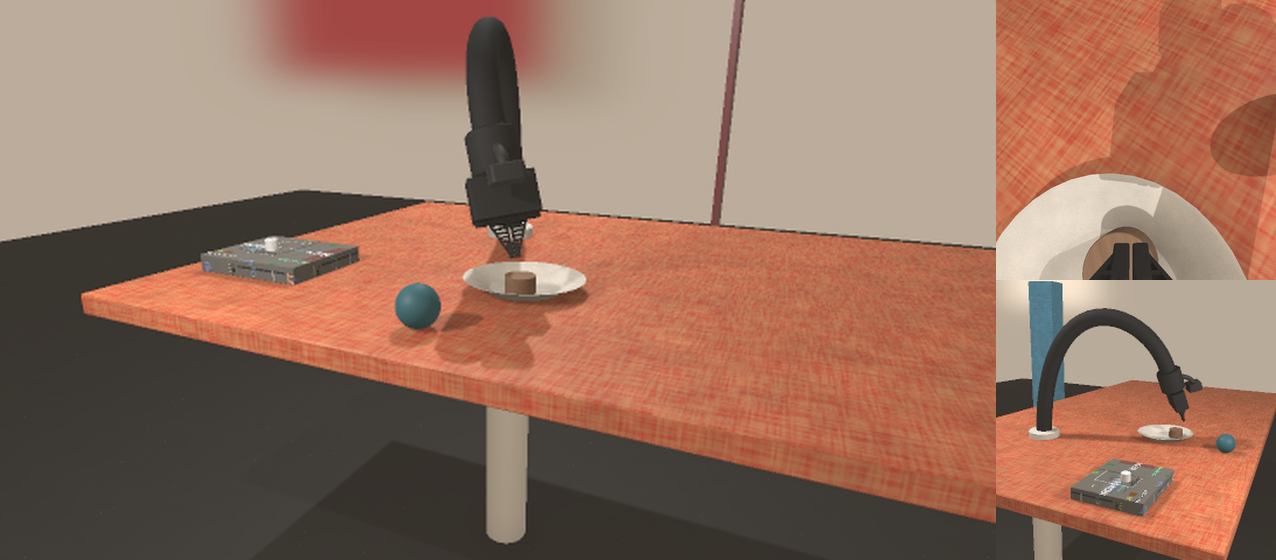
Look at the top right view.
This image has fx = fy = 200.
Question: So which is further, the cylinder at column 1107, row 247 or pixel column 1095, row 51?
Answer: pixel column 1095, row 51

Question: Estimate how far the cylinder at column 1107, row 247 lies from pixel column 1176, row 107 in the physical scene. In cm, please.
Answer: about 11.2 centimetres

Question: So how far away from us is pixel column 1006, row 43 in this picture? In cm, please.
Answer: about 20.9 centimetres

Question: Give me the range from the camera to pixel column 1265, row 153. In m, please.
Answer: about 0.147 metres

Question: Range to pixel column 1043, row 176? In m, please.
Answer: about 0.165 metres

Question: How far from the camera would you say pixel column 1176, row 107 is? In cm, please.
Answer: about 16.5 centimetres

